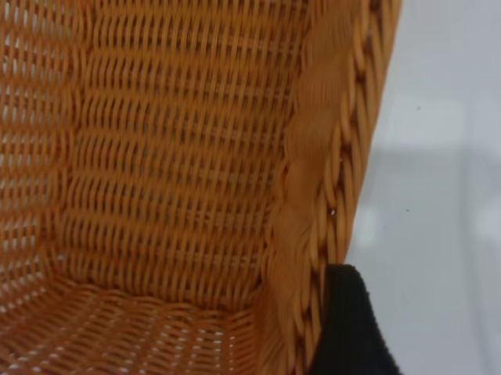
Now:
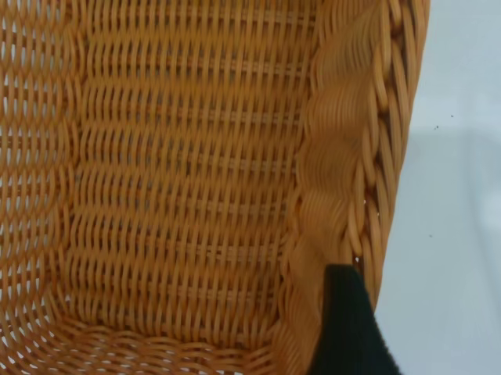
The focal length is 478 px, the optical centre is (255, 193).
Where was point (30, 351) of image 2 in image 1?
[22, 303]
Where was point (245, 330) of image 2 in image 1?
[228, 292]
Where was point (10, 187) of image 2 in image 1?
[13, 144]
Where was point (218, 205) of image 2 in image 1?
[208, 172]
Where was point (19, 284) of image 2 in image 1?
[15, 239]
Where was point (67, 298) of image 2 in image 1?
[60, 257]
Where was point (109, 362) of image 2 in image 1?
[96, 316]
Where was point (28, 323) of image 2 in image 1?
[21, 277]
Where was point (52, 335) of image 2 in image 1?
[43, 290]
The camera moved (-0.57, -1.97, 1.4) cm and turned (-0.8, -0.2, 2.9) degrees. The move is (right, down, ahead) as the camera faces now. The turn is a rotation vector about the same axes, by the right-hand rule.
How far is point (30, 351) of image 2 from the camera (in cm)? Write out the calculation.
Same point in image 1: (22, 303)
Lens distortion: small
Corrected for the turn = (22, 303) rotated by (0.8, 0.2, -2.9) degrees = (30, 307)
Disparity in y = 307 - 351 = -44 px
Pixels from centre = 307 - 193 = 114 px
Depth = (focal length * move down - pixels from centre * move ahead) / disparity = (478 * (-1.97) - 114 * 1.4) / (-44) = (-941.66 - 159.6) / (-44) = -1101.26 / (-44) = 25.0 cm
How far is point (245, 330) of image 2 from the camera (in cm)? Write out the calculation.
Same point in image 1: (228, 292)
Lens distortion: small
Corrected for the turn = (228, 292) rotated by (0.8, 0.2, -2.9) degrees = (235, 286)
Disparity in y = 286 - 330 = -44 px
Pixels from centre = 286 - 193 = 93 px
Depth = (focal length * move down - pixels from centre * move ahead) / disparity = (478 * (-1.97) - 93 * 1.4) / (-44) = (-941.66 - 130.2) / (-44) = -1071.86 / (-44) = 24.4 cm
